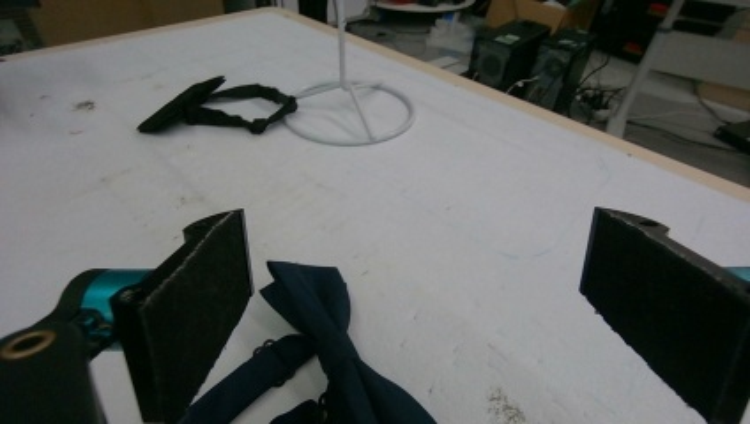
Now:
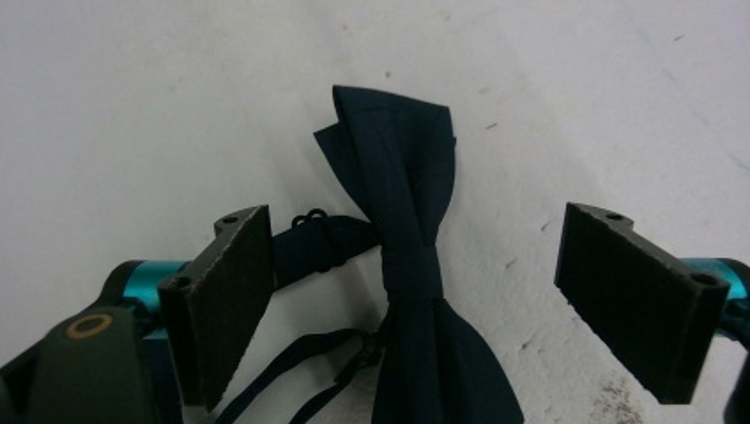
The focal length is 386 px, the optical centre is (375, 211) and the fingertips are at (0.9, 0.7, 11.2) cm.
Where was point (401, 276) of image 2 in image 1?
[330, 353]
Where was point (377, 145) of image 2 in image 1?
[297, 289]
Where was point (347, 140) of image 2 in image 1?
[281, 287]
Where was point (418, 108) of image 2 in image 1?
[319, 270]
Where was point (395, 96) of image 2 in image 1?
[304, 266]
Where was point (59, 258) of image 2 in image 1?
out of view
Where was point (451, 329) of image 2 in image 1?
[372, 378]
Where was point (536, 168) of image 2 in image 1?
[399, 287]
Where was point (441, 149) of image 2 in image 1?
[337, 286]
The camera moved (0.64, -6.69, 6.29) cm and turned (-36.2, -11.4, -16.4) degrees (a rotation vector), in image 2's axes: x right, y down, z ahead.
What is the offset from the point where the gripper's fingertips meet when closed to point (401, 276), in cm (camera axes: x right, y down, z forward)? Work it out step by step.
Match in image 1: (330, 353)
Lens distortion: small
With the camera's turn undone = (330, 353) rotated by (36.2, 11.4, 16.4) degrees = (407, 96)
Disparity in y = 96 - 276 = -180 px
Pixels from centre = 96 - 211 = -115 px
Depth = (focal length * move down - pixels from centre * move ahead) / disparity = (386 * (-6.69) - (-115) * 6.29) / (-180) = (-2582.34 - (-723.35)) / (-180) = -1858.99 / (-180) = 10.3 cm
Right of the camera = (x - centre x) * depth / focal length = (401 - 375) * 10.3 / 386 = 0.7 cm
Down from the camera = (y - centre y) * depth / focal length = (276 - 211) * 10.3 / 386 = 1.7 cm
From the fingertips = (right, down, depth) - fingertips = (0.7, 1.7, 10.3) - (0.9, 0.7, 11.2) = (-0.2, 1.0, -0.9) cm
Between the fingers? yes
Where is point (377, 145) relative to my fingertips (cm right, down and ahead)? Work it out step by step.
Match in image 1: (297, 289)
Lens distortion: small
With the camera's turn undone = (297, 289) rotated by (36.2, 11.4, 16.4) degrees = (391, 20)
Disparity in y = 20 - 145 = -125 px
Pixels from centre = 20 - 211 = -191 px
Depth = (focal length * move down - pixels from centre * move ahead) / disparity = (386 * (-6.69) - (-191) * 6.29) / (-125) = (-2582.34 - (-1201.39)) / (-125) = -1380.95 / (-125) = 11.0 cm
Right of the camera = (x - centre x) * depth / focal length = (377 - 375) * 11.0 / 386 = 0.1 cm
Down from the camera = (y - centre y) * depth / focal length = (145 - 211) * 11.0 / 386 = -1.9 cm
From the fingertips = (right, down, depth) - fingertips = (0.1, -1.9, 11.0) - (0.9, 0.7, 11.2) = (-0.8, -2.6, -0.2) cm
Between the fingers? no
